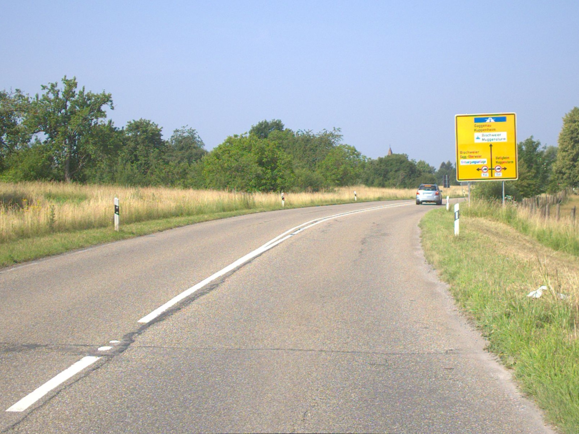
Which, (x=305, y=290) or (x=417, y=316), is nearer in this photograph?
(x=417, y=316)

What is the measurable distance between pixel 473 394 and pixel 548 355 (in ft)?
3.09

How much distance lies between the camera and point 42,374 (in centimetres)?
1007

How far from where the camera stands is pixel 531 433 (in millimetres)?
8145

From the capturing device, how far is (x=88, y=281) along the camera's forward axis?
769 inches

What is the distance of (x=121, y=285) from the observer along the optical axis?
18.8 metres

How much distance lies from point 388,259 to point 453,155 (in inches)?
1480

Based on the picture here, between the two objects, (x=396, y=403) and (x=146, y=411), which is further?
(x=396, y=403)

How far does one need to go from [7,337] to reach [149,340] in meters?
1.42

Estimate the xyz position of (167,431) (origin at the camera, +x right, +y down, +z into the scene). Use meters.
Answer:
(-0.78, 1.36, 7.95)

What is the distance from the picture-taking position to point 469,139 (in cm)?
6375

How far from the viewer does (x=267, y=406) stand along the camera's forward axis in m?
8.83

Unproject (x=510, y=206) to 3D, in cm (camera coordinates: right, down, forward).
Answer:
(1071, -50, 6023)

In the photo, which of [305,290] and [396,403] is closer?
[396,403]

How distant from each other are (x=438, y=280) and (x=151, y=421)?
1334 cm

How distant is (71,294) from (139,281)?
2479 millimetres

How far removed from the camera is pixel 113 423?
26.4ft

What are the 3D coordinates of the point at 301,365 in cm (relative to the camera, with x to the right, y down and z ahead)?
(11, 129, 1086)

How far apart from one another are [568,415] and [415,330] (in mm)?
5913

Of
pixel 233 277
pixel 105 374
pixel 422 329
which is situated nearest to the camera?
pixel 105 374

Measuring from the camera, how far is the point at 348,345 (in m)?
12.5

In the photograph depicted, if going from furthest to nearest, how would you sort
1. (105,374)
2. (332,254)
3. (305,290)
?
(332,254) > (305,290) > (105,374)

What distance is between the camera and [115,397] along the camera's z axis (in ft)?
29.7
